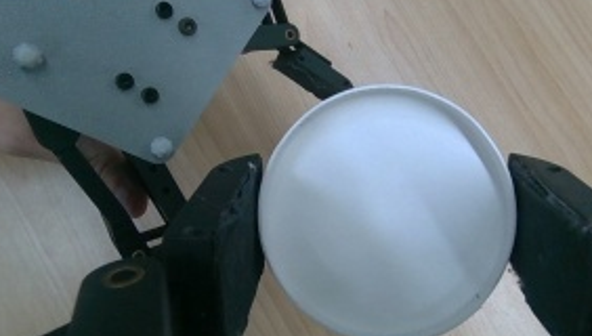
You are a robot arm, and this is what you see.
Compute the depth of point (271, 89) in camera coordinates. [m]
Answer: 0.338 metres.
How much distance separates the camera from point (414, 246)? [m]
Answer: 0.090 metres.
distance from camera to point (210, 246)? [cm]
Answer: 7.0 centimetres.
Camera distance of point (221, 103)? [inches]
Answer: 13.4 inches.
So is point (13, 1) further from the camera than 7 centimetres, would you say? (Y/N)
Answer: Y.
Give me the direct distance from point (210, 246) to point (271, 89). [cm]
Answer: 27.7 centimetres.
